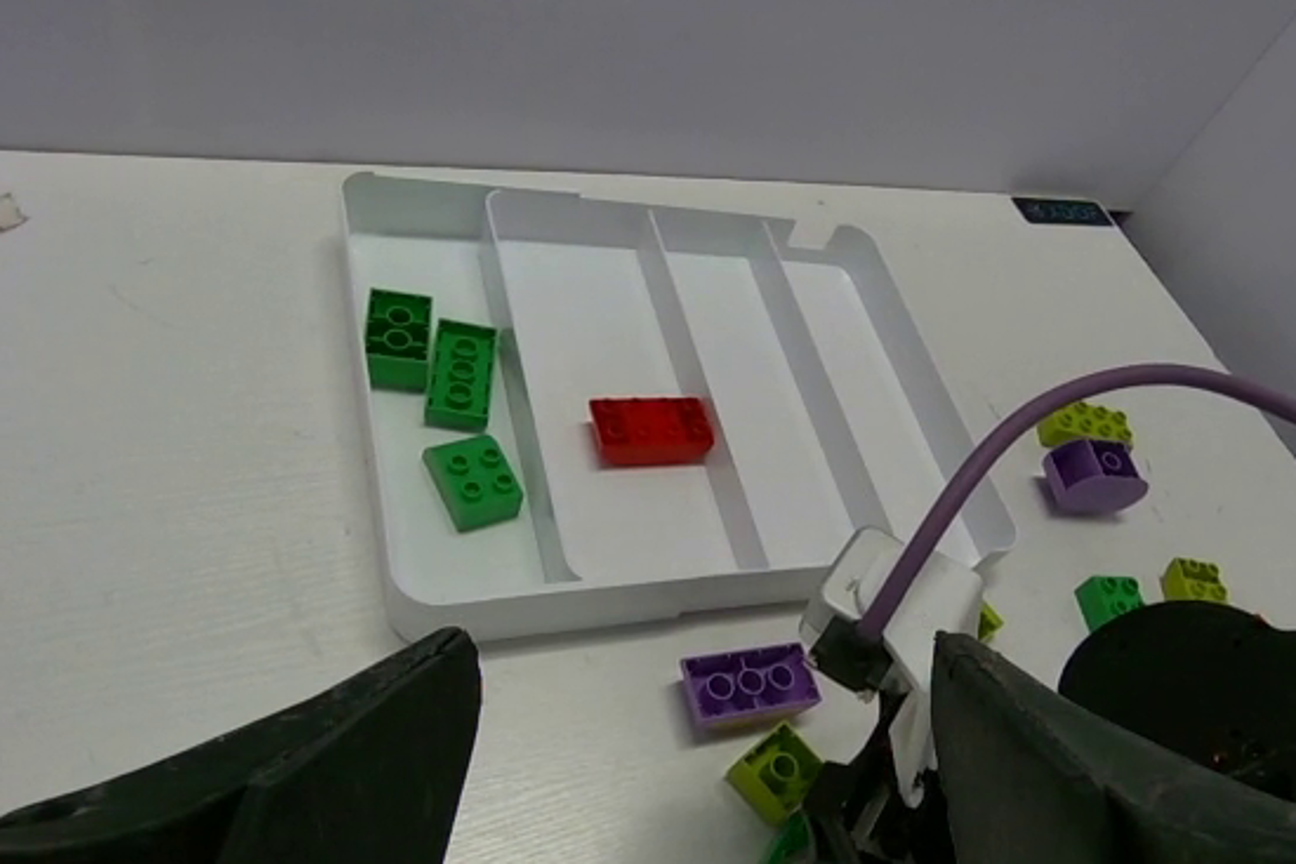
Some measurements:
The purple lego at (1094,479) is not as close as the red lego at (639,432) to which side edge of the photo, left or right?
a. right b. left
b
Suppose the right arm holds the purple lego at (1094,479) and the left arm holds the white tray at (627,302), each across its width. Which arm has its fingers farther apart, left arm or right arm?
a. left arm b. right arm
a
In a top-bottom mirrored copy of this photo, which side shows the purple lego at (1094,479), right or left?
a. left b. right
b
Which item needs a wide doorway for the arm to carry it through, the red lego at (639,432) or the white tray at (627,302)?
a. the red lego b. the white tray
b
